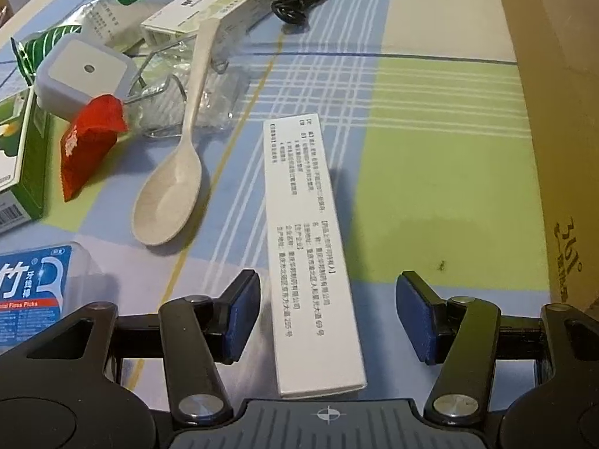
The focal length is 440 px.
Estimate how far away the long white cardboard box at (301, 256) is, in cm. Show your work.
Actual size ≈ 2.6 cm
Opposite edges: (268, 261), (342, 251)
Size in pixels = √((342 - 268)² + (261 - 251)²) = 75 px
Distance from the camera = focal length × actual size / size in pixels = 440 × 2.6 / 75 = 15.3 cm
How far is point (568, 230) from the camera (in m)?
0.156
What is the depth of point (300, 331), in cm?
13.2
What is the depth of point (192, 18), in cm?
31.2
